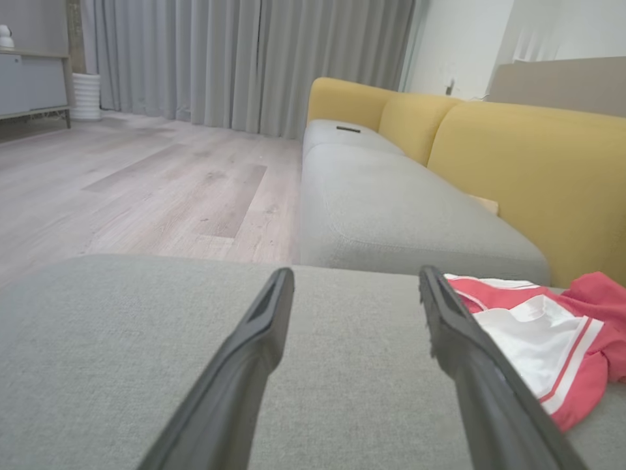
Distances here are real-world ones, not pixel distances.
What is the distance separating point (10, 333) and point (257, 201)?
1.443 meters

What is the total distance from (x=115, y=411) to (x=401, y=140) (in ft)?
6.901

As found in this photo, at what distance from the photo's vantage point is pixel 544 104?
49.35 inches

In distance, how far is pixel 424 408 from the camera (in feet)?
0.773

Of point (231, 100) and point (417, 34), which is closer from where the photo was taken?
point (417, 34)

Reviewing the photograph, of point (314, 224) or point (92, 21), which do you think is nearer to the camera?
point (314, 224)

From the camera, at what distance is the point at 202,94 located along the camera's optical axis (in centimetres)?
346.0

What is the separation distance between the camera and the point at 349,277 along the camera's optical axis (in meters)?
0.424

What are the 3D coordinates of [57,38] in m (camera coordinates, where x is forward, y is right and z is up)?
(2.655, -1.963, 1.512)

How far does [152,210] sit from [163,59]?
2604 mm

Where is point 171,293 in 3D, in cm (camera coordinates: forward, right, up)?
(35.0, -14.6, -6.2)

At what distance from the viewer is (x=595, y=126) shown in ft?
2.297

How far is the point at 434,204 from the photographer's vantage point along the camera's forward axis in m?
0.810

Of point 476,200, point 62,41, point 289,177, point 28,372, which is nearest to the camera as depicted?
point 28,372

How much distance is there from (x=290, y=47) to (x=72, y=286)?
11.558ft

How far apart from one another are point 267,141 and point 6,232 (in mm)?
2388

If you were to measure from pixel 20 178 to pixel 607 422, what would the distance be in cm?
207.0

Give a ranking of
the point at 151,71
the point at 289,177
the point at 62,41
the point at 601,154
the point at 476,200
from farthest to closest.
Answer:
the point at 151,71, the point at 62,41, the point at 289,177, the point at 476,200, the point at 601,154

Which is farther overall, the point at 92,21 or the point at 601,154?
the point at 92,21

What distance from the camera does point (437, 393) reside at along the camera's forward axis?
24.8cm

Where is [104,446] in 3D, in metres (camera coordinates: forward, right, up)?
(0.200, -0.128, -0.130)

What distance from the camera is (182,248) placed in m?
1.170

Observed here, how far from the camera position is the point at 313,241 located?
2.411 ft
